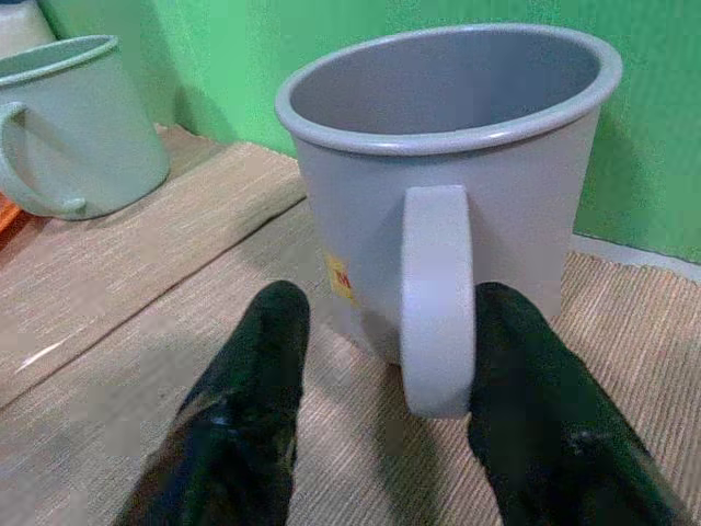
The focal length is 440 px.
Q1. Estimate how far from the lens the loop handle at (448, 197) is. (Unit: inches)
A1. 3.7 in

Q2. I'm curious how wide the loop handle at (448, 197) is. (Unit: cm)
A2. 1.2 cm

